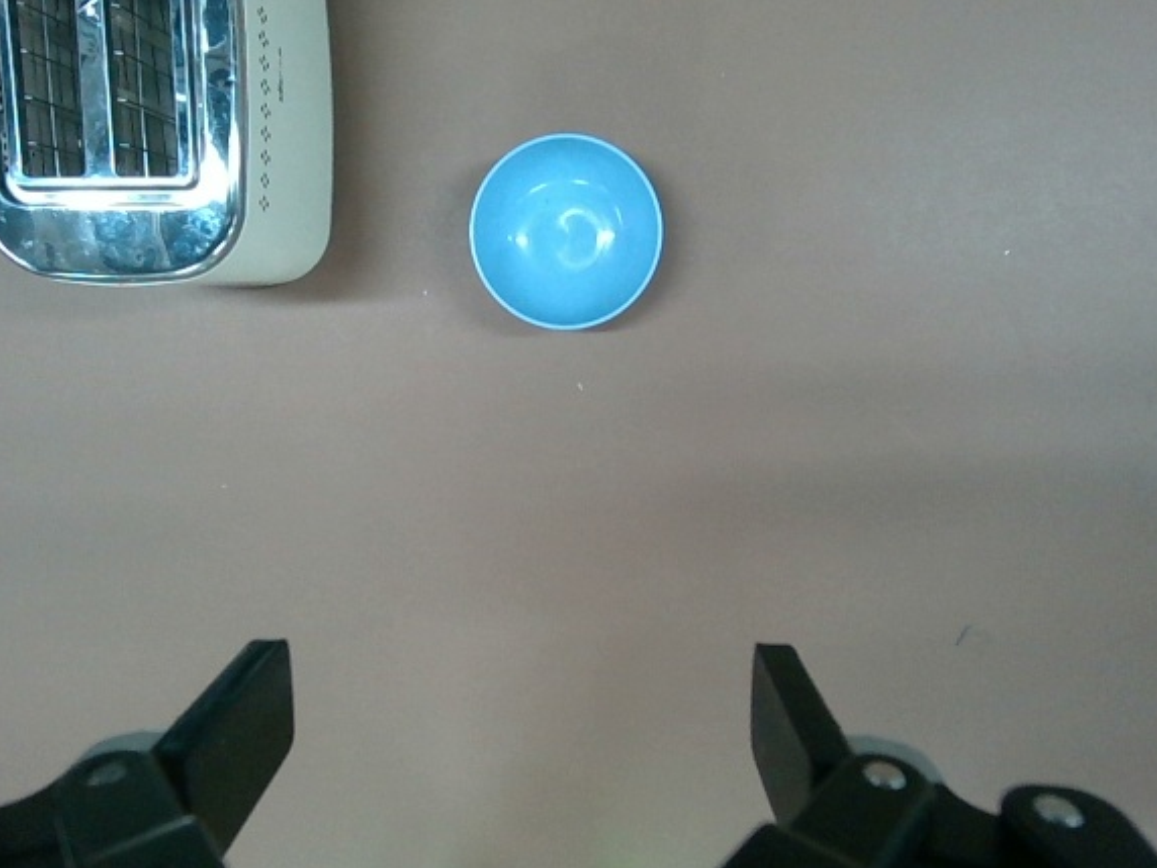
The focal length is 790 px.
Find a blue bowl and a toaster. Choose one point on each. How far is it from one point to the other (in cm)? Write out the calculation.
Blue bowl: pixel (567, 219), depth ≈ 58.2 cm
Toaster: pixel (144, 41), depth ≈ 44.6 cm
Offset across the image ≈ 25.3 cm
Depth offset = 58.2 − 44.6 = 13.6 cm
Straight-line distance = √(offset across the image² + depth offset²) = √(25.3² + 13.6²) = 28.7 cm
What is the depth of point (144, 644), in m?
0.645
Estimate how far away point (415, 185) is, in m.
0.599
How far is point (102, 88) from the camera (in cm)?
43.3
